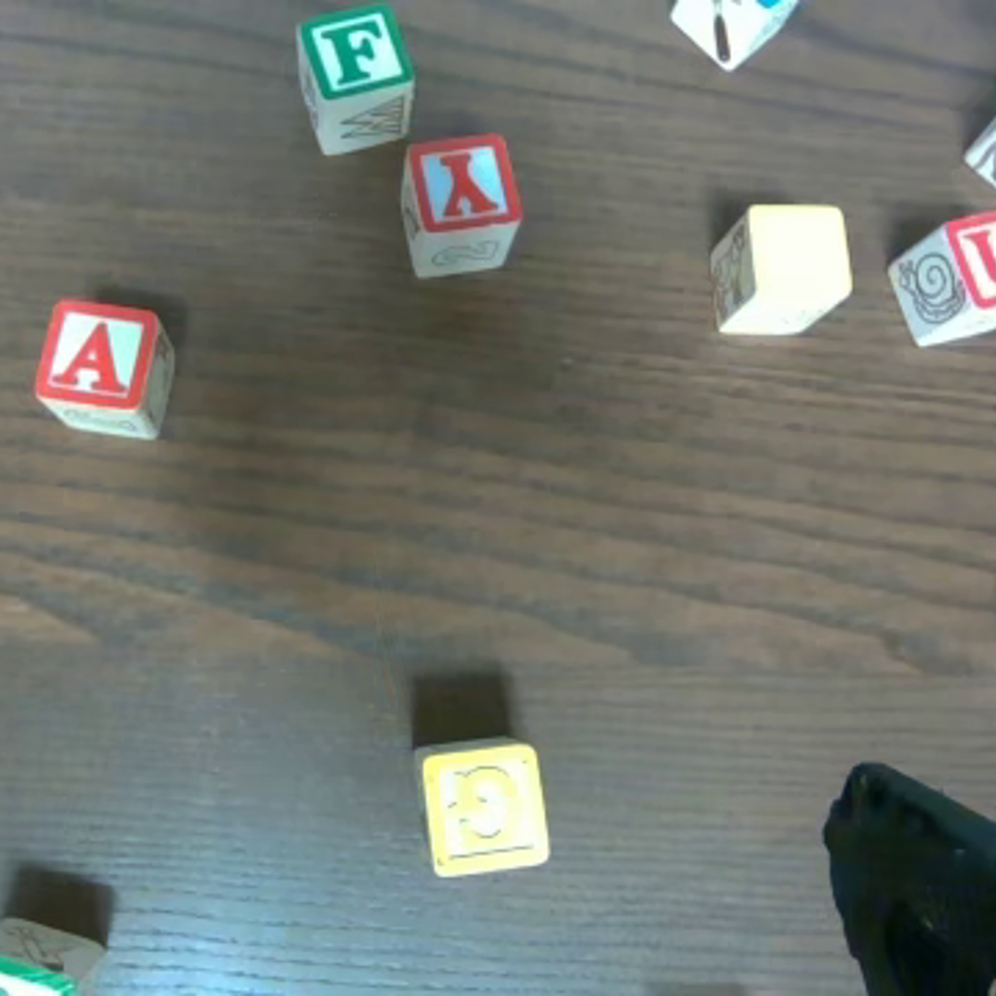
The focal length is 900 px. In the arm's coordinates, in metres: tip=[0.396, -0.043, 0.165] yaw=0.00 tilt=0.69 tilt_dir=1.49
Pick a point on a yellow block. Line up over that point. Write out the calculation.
Yellow block: at (482, 806)
Spot straight below the gripper: (335, 749)
Gap right in the picture ≈ 0.037 m
Gap up in the picture ≈ -0.013 m
Picture right, in the arm's axes = (cos(yaw), sin(yaw)) = (cos(0.00), sin(0.00)) = (1.000, 0.000)
Picture up, in the arm's axes = (-sin(yaw), cos(yaw)) = (0.000, 1.000)
Move = gap right · picture right + gap up · picture up = 0.037 · (1.000, 0.000) + (-0.013) · (0.000, 1.000) = (0.037, -0.013) m
Goal = tip + move = (0.396, -0.043) + (0.037, -0.013) = (0.433, -0.056) m
Distance to move = √(0.037² + (-0.013)²) = 0.039 m
Lined up to begin with (within 0.02 m)? 0.039 ≥ 0.02, so no
